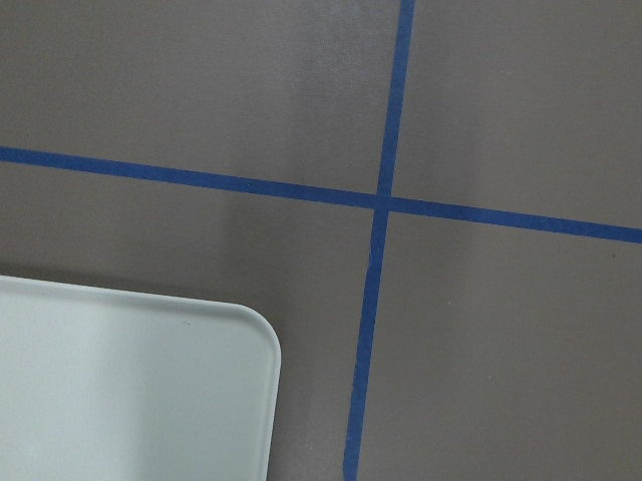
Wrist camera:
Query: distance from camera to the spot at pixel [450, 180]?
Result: around 321 mm
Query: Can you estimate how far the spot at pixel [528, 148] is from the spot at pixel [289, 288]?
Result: around 193 mm
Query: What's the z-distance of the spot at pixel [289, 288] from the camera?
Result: around 314 mm
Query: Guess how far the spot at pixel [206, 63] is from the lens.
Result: around 323 mm
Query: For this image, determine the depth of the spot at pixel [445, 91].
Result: around 325 mm
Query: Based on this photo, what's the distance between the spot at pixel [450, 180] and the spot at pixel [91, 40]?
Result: around 269 mm
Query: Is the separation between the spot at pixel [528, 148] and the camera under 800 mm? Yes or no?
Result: yes
